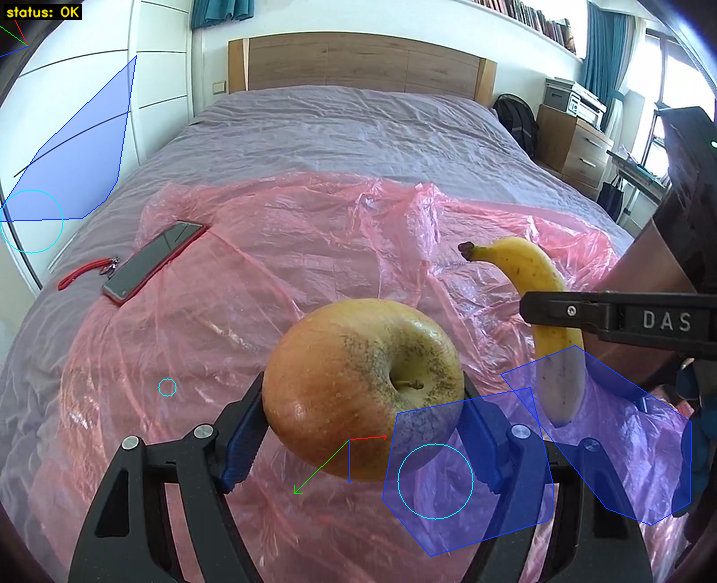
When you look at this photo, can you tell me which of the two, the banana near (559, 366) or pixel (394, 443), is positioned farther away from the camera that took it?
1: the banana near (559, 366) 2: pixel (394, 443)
1

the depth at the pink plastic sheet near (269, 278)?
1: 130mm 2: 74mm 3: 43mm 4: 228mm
4

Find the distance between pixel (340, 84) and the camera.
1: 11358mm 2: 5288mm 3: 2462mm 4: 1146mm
4

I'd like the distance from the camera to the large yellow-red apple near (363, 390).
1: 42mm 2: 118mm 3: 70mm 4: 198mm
3

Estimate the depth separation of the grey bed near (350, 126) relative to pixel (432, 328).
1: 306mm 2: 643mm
2

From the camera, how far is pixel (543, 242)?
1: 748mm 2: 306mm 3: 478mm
2

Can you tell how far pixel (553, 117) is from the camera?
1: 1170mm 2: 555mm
1

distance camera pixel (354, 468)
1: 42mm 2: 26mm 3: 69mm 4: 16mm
3

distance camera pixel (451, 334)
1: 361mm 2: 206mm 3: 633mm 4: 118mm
2

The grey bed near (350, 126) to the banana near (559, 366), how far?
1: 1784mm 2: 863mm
2

